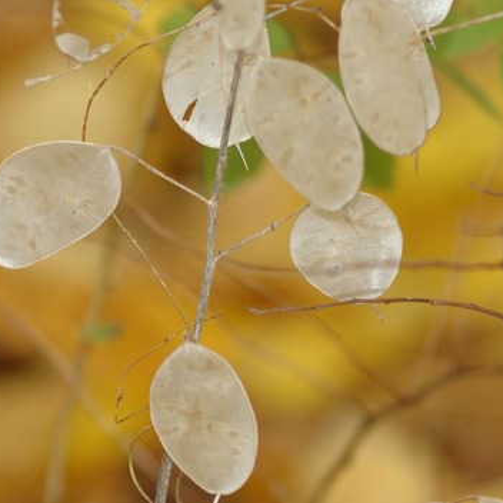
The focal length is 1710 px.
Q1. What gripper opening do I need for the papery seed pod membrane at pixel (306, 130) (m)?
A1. 0.022

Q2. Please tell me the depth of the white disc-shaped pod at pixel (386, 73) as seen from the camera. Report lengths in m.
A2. 0.411

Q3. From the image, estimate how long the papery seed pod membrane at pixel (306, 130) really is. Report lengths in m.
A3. 0.039

